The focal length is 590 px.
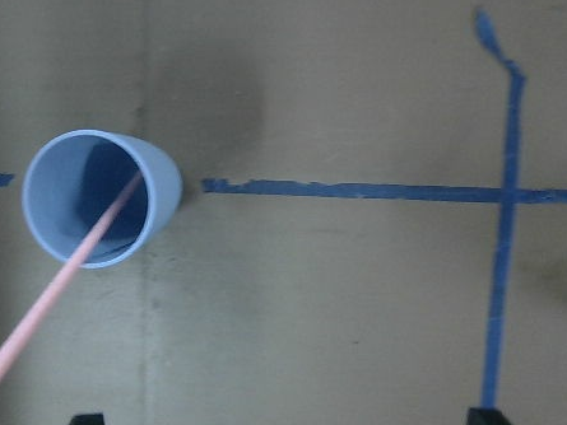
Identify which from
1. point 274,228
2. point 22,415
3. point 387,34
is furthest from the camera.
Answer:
point 22,415

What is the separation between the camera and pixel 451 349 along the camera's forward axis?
423 millimetres

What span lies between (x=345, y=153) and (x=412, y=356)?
0.500 ft

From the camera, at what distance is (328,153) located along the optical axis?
41.4 cm

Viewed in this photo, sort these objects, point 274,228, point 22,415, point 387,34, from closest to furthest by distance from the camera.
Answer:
point 387,34, point 274,228, point 22,415

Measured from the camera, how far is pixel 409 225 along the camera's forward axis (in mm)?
415

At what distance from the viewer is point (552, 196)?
1.320 feet

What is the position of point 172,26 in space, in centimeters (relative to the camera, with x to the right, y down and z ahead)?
(-7.9, -13.3, 41.4)

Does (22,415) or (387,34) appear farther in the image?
(22,415)

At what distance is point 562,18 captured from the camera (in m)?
0.387

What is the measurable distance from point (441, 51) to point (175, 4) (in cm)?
18.6

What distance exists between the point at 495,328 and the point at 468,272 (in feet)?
0.142

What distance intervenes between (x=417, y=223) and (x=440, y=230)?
0.64 inches

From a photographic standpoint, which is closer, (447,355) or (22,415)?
(447,355)

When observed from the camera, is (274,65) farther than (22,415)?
No

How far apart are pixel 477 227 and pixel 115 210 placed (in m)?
0.247

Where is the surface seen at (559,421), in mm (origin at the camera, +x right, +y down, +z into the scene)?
(191, 145, 421)

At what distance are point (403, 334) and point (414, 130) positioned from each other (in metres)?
0.143

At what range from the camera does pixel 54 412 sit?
464 millimetres

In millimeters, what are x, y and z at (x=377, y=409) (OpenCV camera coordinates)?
(68, 143, 434)

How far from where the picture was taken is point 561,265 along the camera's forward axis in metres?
0.407

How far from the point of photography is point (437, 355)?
424 mm

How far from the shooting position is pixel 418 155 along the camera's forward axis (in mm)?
408
